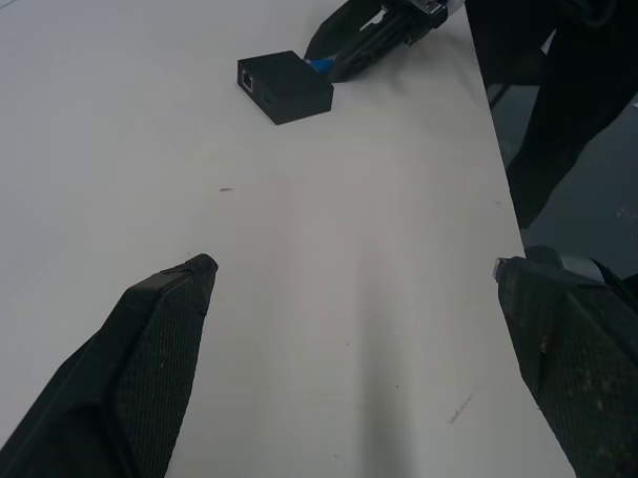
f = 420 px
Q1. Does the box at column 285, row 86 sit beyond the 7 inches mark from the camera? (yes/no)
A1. Yes.

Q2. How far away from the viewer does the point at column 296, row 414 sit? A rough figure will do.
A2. The depth is 6 inches.

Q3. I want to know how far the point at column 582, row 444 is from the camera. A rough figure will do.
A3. Estimated at 3 inches.

